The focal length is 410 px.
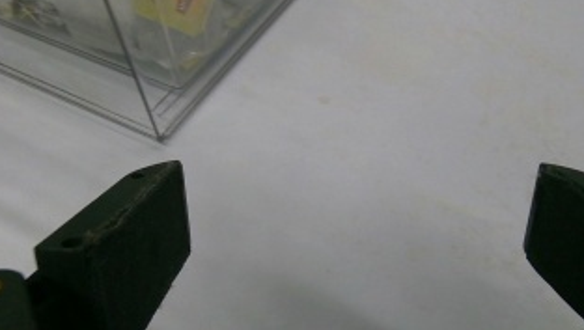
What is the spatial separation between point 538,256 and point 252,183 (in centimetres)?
10.4

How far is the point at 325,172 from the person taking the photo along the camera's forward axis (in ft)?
0.536

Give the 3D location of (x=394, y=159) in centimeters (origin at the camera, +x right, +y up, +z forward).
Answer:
(4.3, 0.2, 16.7)

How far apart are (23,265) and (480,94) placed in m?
0.199

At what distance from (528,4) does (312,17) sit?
0.437 ft

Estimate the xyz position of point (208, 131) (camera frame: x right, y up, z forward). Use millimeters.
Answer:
(-35, 14, 175)

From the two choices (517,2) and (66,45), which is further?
(517,2)

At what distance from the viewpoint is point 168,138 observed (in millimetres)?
173

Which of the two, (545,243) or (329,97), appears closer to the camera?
(545,243)

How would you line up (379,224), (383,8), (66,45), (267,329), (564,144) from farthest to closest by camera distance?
(383,8) > (66,45) > (564,144) > (379,224) > (267,329)

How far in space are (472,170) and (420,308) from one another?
0.211 feet

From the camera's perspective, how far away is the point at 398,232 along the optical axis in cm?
14.8

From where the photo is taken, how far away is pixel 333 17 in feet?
0.726

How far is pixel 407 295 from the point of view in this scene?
135mm

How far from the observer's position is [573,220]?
72 mm

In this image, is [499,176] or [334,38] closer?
[499,176]

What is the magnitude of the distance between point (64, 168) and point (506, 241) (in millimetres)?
172

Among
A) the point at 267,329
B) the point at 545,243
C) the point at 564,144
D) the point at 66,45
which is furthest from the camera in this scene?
the point at 66,45

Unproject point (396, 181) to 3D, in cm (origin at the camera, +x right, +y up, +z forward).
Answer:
(4.2, -0.7, 16.1)

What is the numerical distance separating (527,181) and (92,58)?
8.04 inches

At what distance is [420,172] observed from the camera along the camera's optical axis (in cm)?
16.3

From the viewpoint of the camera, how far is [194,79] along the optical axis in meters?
0.189

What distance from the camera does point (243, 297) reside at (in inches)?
5.32
